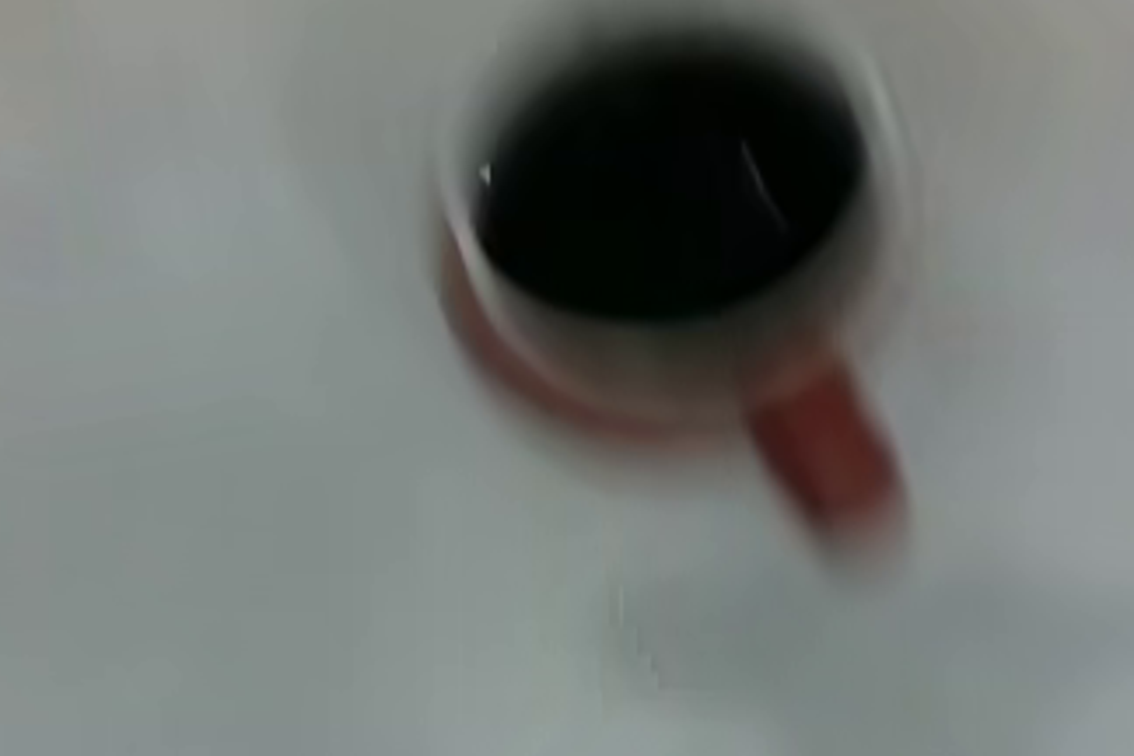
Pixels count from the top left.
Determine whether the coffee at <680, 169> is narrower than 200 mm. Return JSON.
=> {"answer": true}
